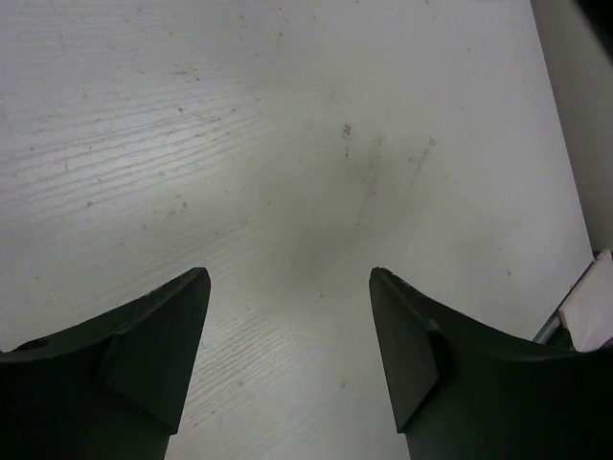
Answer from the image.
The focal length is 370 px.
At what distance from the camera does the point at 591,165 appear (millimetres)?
517 millimetres
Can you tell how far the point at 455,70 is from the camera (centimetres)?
35.1 centimetres
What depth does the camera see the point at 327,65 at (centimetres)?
25.8 centimetres
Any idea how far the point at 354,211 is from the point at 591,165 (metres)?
0.456 metres
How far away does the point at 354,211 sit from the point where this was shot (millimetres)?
263 millimetres
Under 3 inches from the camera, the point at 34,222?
No
